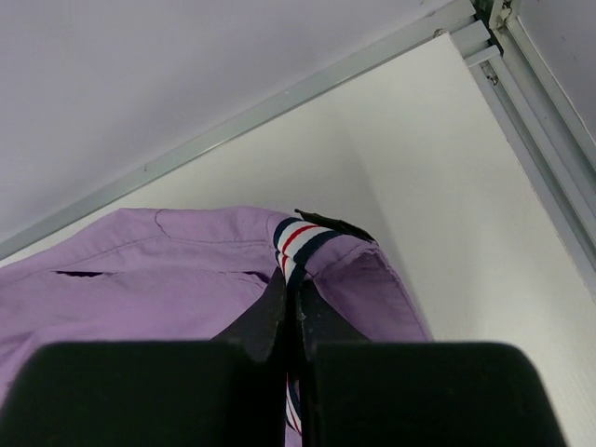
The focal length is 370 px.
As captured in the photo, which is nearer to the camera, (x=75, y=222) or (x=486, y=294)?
(x=486, y=294)

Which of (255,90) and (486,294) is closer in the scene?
(486,294)

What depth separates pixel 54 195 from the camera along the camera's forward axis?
0.43m

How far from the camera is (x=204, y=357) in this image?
34mm

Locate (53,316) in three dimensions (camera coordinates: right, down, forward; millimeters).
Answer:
(-199, 75, 296)

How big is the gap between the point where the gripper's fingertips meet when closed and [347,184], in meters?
0.20

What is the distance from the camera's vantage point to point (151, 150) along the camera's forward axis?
0.41m

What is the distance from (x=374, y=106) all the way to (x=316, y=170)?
80 mm

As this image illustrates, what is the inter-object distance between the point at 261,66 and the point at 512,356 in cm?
35.3

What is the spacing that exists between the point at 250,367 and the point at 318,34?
0.34 metres

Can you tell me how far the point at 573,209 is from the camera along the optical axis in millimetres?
280

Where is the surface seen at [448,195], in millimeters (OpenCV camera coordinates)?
(126, -24, 301)

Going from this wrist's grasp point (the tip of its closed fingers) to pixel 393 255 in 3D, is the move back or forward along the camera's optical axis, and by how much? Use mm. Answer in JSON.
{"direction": "forward", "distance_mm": 159}

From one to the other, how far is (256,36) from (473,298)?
279 millimetres

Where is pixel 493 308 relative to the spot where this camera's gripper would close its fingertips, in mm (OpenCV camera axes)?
(152, 44, 127)

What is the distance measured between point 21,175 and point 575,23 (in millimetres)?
524

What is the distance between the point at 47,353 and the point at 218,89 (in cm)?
35.3

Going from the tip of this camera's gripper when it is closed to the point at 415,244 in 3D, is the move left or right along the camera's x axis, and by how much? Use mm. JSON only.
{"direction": "right", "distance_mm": 101}

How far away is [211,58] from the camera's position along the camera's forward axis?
0.32m

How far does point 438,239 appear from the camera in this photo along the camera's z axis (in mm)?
298

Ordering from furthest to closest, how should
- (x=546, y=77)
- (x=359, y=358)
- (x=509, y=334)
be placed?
1. (x=546, y=77)
2. (x=509, y=334)
3. (x=359, y=358)

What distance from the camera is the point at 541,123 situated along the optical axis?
1.065 feet

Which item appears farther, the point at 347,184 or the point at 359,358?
the point at 347,184

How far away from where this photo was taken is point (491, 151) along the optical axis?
0.30 meters

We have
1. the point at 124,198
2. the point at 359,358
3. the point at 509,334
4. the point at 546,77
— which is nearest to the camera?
the point at 359,358

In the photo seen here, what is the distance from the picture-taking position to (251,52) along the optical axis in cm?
32.3

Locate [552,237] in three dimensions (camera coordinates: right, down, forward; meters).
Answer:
(0.194, 0.009, 0.272)
